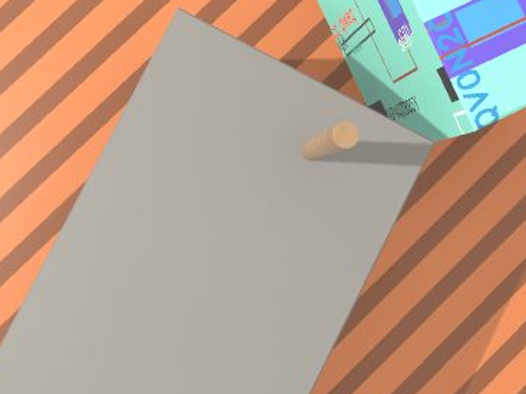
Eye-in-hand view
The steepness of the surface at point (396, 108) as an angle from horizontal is 90 degrees.
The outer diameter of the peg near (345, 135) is 0.5 cm.
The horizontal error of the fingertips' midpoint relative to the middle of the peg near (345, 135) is 4.4 cm.
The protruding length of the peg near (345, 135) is 4.1 cm.
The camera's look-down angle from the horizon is 84 degrees.
